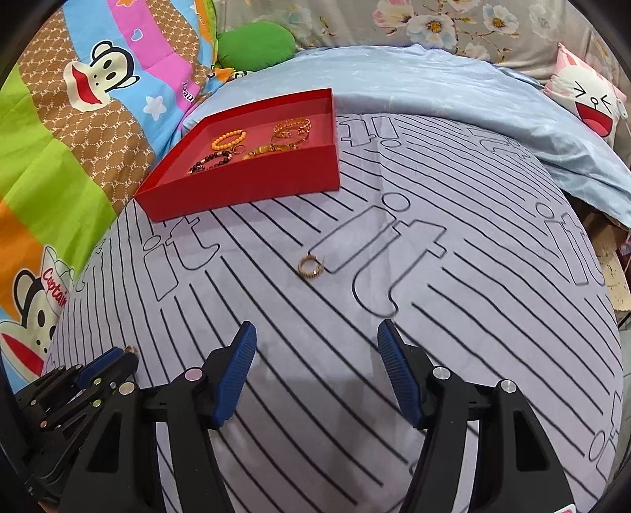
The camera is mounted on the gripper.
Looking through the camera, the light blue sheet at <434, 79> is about 37.9 centimeters away.
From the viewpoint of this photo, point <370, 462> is 9.8 centimeters away.
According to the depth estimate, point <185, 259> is 20.9 centimeters from the camera.
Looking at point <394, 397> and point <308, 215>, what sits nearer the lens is point <394, 397>.
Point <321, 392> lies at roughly 12.9 centimeters from the camera.
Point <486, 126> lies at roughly 28.4 centimeters from the camera.
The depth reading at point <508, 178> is 20.7 centimeters.
